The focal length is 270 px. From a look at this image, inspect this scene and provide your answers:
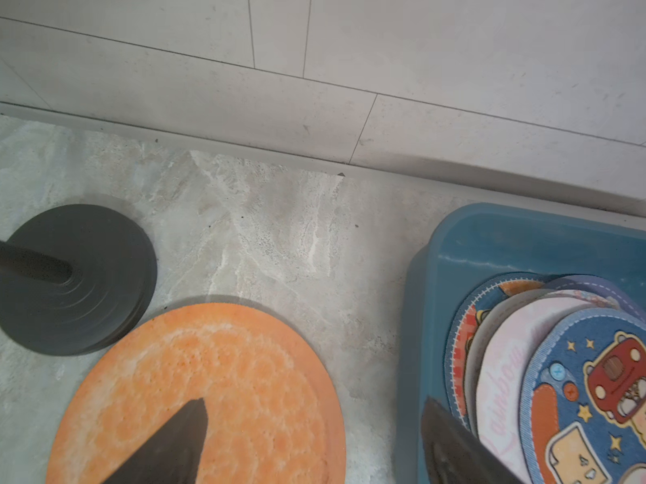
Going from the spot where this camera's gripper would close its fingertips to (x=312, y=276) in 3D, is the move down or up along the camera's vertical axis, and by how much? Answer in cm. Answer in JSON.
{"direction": "up", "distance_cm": 2.4}

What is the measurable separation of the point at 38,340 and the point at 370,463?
0.265 m

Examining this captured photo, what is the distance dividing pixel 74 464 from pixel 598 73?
1.471ft

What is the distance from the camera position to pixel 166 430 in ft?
0.239

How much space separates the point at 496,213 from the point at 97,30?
316 millimetres

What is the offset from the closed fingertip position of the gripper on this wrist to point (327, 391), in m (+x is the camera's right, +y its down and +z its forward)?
(0.005, 0.059, 0.119)

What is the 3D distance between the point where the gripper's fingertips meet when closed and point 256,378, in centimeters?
13.1

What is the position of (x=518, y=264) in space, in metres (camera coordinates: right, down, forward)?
(0.191, 0.021, 0.267)

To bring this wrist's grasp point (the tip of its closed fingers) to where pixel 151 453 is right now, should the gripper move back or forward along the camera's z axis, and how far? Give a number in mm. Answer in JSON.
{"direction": "back", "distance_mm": 29}

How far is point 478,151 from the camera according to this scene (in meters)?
0.265

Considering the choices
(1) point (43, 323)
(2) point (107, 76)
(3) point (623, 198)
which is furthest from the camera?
(3) point (623, 198)

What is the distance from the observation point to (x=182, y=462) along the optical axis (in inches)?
2.94

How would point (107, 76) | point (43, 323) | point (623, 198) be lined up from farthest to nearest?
point (623, 198) > point (107, 76) > point (43, 323)

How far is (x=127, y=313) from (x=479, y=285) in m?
0.306

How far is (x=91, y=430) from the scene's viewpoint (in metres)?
0.187

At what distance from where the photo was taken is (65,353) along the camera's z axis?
19.4 centimetres

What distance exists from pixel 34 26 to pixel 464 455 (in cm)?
33.6

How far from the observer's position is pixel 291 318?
0.753 ft

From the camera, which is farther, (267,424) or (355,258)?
(355,258)

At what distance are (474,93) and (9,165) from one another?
0.385 metres

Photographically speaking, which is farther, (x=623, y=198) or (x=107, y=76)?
(x=623, y=198)

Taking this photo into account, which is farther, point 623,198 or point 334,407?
point 623,198

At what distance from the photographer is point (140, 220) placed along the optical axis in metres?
0.230

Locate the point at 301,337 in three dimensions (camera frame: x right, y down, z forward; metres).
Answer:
(-0.018, 0.074, 0.220)

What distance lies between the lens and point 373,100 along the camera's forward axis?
0.739 feet

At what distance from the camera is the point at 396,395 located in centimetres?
22.8

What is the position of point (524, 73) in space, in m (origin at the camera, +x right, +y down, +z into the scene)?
(0.145, -0.114, 0.200)
